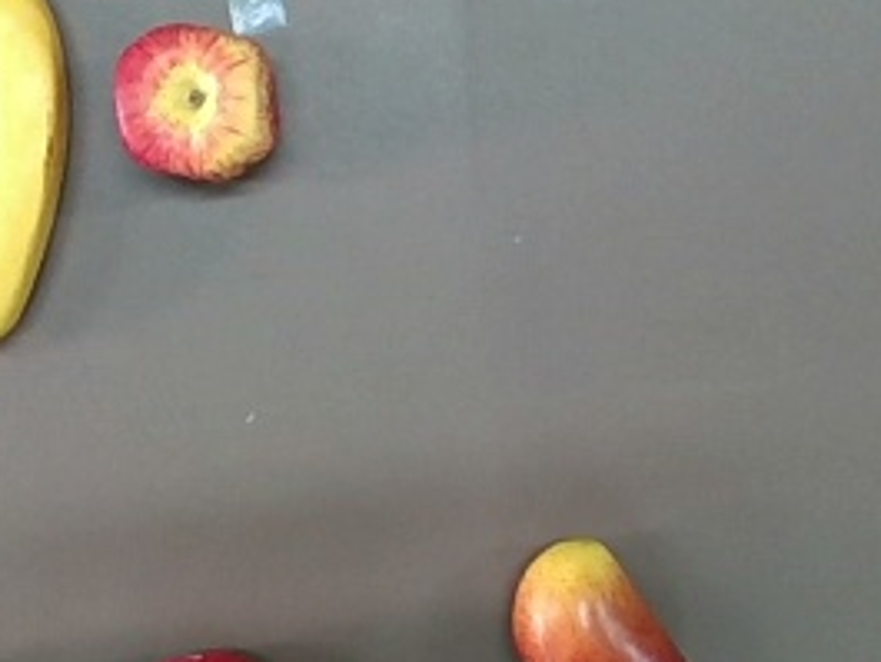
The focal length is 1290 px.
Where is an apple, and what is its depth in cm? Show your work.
Pixel: (194, 84)
Endpoints: (118, 103), (274, 103)
Span in the image = 274 − 118 = 156 px
Actual span ≈ 6.5 cm
Distance = focal length × actual span / span in the image = 1290 × 6.5 / 156 = 53.8 cm
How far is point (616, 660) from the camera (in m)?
0.55
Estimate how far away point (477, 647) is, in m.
0.61
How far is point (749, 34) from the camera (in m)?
0.57
